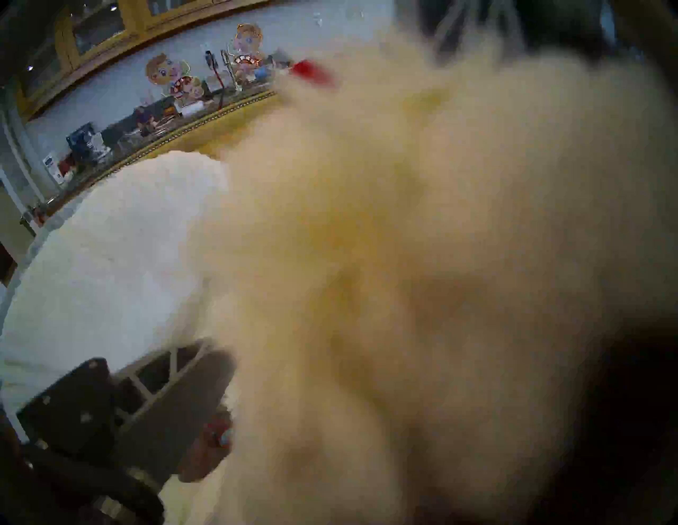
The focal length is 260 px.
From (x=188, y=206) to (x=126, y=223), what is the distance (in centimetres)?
8.9

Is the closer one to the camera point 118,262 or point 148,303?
point 118,262

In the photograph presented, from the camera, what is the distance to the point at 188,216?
32.7 centimetres

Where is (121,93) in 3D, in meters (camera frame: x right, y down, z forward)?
(-1.388, -1.086, 1.287)

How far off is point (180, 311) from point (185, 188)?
161 millimetres

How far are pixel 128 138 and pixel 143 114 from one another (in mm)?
283

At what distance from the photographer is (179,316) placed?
1.056ft

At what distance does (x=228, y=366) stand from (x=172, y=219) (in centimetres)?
28.1

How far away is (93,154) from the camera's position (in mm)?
1145

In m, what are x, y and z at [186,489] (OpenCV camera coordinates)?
(-0.130, 0.192, 0.174)

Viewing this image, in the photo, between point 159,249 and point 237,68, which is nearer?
point 159,249

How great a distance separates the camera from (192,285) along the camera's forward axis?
0.34 meters

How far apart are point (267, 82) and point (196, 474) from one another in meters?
1.98

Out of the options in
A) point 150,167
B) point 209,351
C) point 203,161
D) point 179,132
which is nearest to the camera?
point 209,351

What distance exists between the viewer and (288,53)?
1.73m

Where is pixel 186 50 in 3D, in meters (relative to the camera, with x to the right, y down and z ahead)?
(-1.000, -1.399, 1.384)

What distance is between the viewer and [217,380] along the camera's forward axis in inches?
3.37

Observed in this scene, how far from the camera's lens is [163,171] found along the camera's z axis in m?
0.29

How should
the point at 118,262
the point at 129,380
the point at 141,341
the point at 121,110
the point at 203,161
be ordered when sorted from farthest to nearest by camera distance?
the point at 121,110 > the point at 203,161 > the point at 141,341 > the point at 118,262 > the point at 129,380

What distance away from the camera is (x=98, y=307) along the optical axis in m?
0.21

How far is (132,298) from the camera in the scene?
0.25 metres

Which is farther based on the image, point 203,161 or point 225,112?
point 225,112

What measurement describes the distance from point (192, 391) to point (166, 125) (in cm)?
157.1
